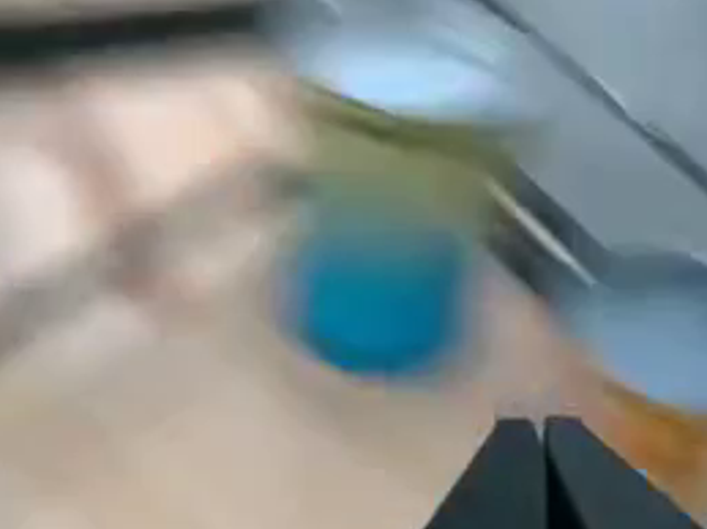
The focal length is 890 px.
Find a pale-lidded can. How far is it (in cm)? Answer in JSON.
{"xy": [408, 102], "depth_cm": 22.2}
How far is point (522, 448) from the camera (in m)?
0.095
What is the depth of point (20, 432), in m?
0.248
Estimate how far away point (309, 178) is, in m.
0.230
